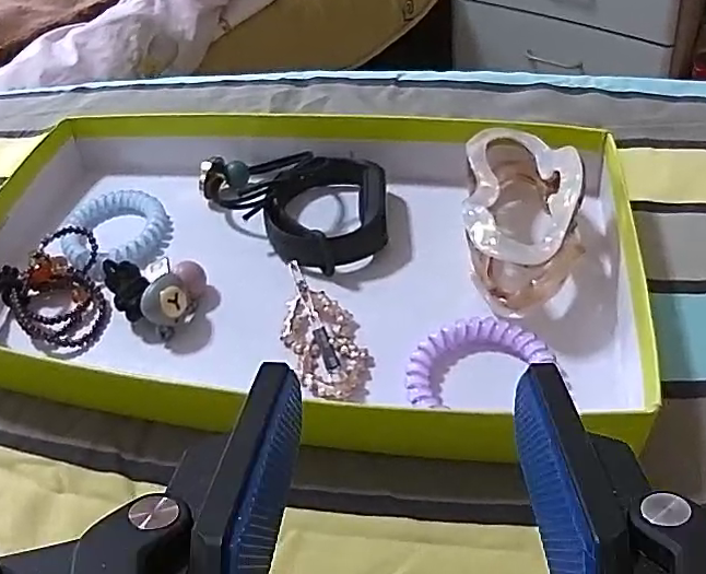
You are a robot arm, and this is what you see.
the surface at x=341, y=498 z-depth	0.207 meters.
the surface at x=167, y=144 z-depth	0.328 meters.
the surface at x=432, y=13 z-depth	1.096 meters.
the surface at x=486, y=199 z-depth	0.245 meters.
